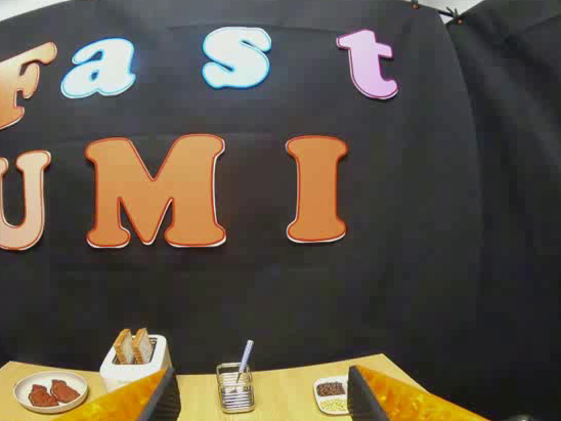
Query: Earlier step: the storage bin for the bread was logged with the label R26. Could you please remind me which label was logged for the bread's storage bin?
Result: The bread's storage bin was logged with the label R26.
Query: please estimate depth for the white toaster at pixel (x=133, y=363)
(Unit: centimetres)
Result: As far as I can tell, the white toaster at pixel (x=133, y=363) is 54.6 centimetres from the camera.
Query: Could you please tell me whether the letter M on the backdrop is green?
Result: No, the M is orange-brown.
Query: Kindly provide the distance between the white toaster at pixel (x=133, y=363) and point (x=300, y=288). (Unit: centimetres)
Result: The actual distance between the white toaster at pixel (x=133, y=363) and point (x=300, y=288) is close to 44.6 centimetres.
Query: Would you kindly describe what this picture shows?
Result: A gripper with orange-tipped fingers faces a wooden table holding a plate of brown food, a white toaster with bread, a wire holder and a divided white dish, in front of a black backdrop with colourful letters.
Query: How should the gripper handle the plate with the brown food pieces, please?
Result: Keep it level and grip the rim gently.
